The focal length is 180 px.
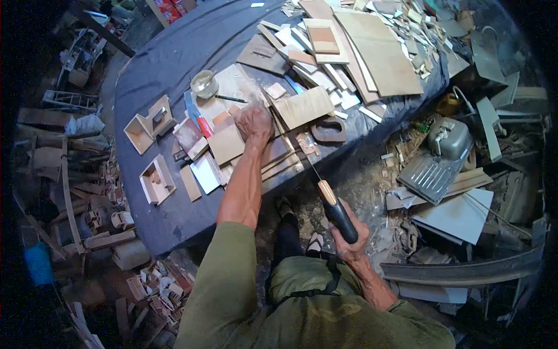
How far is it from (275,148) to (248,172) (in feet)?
0.50

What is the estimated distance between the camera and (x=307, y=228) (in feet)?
4.12

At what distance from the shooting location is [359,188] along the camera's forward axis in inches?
49.97

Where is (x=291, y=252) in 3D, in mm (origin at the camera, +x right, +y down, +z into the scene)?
(43, 573, 1199)

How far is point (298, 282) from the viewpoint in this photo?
1.405 feet

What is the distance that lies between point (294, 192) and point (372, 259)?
866mm

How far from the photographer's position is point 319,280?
415 millimetres

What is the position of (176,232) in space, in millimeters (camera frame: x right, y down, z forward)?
(-385, 209, 519)

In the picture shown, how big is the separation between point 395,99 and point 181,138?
2.418 ft

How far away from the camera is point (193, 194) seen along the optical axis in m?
0.52

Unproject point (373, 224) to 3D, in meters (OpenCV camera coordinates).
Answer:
(0.679, 0.395, 1.207)

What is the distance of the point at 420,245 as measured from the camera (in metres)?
1.07

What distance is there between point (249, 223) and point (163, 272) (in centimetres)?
166.1

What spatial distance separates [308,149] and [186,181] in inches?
15.86

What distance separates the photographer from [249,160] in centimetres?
37.2

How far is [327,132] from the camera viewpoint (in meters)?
0.52

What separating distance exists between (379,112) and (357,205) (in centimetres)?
87.9

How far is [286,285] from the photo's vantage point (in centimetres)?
44.5
